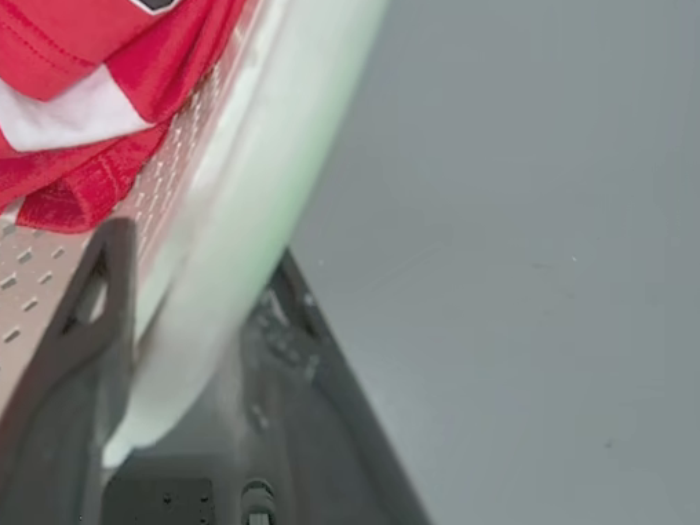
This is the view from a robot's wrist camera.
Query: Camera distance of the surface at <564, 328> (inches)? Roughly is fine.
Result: Depth: 18 inches.
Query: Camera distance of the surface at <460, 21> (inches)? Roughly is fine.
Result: Depth: 16 inches.
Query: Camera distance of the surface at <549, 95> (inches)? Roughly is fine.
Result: Depth: 16 inches.
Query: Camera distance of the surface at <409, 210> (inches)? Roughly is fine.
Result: Depth: 16 inches.
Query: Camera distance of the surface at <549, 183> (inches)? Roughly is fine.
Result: Depth: 17 inches.
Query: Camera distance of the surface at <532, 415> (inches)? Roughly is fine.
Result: Depth: 18 inches.
